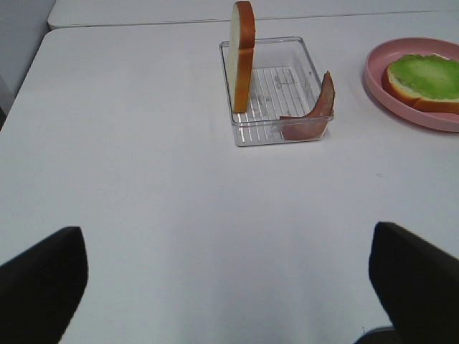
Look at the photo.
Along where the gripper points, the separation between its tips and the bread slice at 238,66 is 14.8 inches.
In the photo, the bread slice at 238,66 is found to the right of the gripper.
